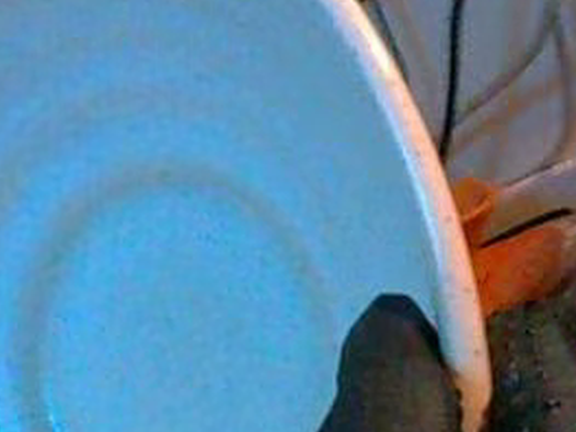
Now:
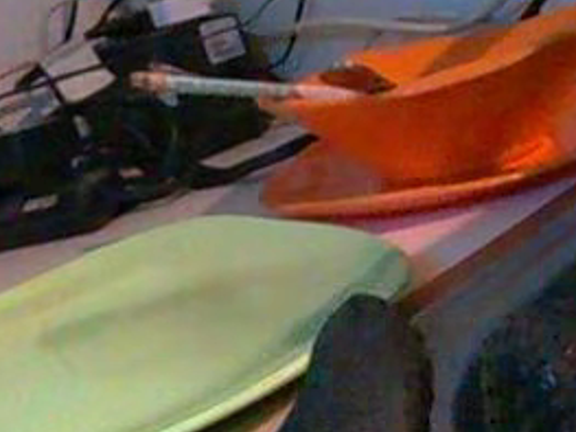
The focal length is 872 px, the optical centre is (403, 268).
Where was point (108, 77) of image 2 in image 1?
hidden
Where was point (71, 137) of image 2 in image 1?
hidden
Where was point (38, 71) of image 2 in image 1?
out of view
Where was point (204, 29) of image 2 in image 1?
hidden
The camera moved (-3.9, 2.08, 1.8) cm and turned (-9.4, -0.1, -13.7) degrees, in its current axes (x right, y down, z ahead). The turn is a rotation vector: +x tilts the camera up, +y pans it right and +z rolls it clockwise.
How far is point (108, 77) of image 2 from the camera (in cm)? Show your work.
In image 1: hidden, so can't triangulate
Depth by eye: about 74.9 cm
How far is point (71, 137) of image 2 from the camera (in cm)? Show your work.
In image 1: hidden, so can't triangulate
Depth by eye: about 63.5 cm
